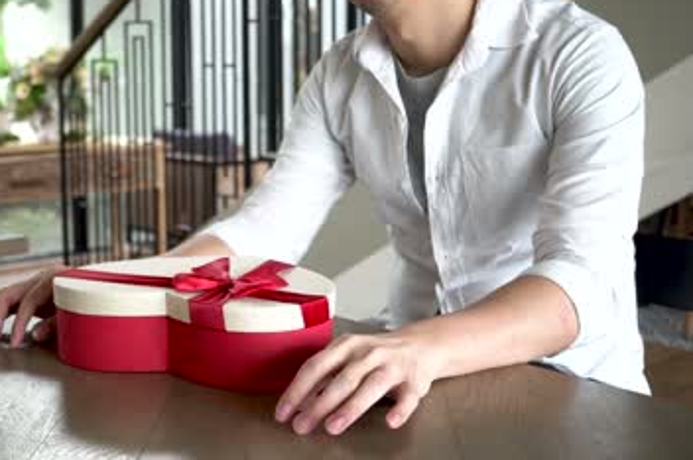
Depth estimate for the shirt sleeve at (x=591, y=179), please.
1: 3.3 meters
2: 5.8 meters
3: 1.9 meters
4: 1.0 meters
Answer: 3
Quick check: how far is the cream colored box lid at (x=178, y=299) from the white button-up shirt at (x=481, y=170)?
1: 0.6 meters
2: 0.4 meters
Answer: 1
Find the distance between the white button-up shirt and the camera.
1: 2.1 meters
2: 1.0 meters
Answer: 1
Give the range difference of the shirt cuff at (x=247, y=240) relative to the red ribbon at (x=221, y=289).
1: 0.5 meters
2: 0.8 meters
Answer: 1
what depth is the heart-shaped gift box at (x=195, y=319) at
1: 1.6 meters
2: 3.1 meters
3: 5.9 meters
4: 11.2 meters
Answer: 1
